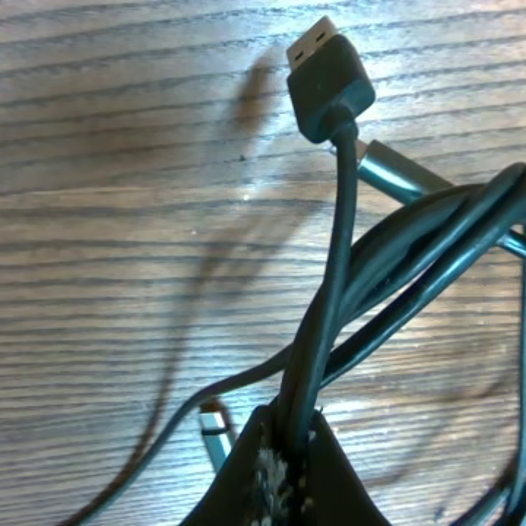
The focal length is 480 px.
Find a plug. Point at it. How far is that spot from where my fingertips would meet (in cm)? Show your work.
Where the fingertips would meet: pixel (290, 431), depth ≈ 9.5 cm
Plug: pixel (330, 88), depth ≈ 8.6 cm
Ahead = object depth - fingertip depth = 8.6 - 9.5 = -0.9 cm
Right of the fingertips ≈ 0.7 cm
Down from the fingertips ≈ -6.6 cm
Straight-line distance = √(ahead² + right² + down²) = √((-0.9)² + 0.7² + (-6.6)²) = 6.7 cm
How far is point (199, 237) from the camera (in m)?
0.149
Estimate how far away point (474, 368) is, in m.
0.185
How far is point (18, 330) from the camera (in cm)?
14.6
